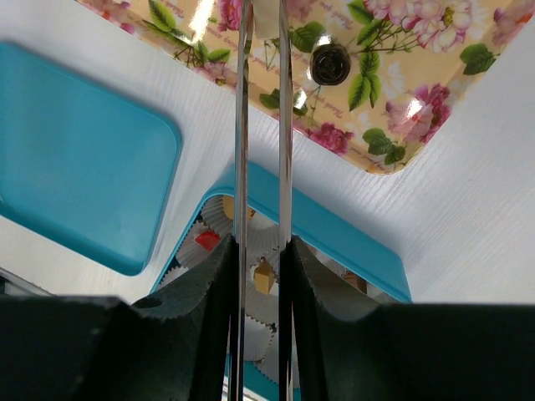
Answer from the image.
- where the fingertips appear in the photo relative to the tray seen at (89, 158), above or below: below
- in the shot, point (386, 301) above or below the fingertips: below
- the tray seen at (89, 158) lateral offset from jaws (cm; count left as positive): 16.7
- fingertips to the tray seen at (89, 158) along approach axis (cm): 14.5
